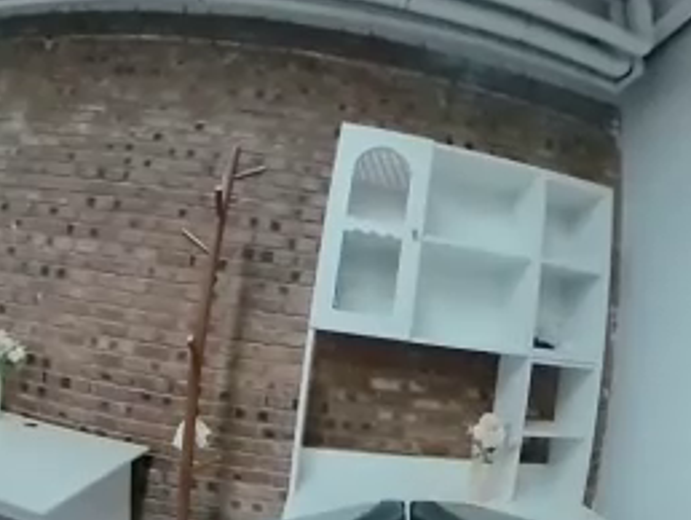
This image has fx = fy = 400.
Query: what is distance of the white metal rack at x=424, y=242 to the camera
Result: 1214 millimetres
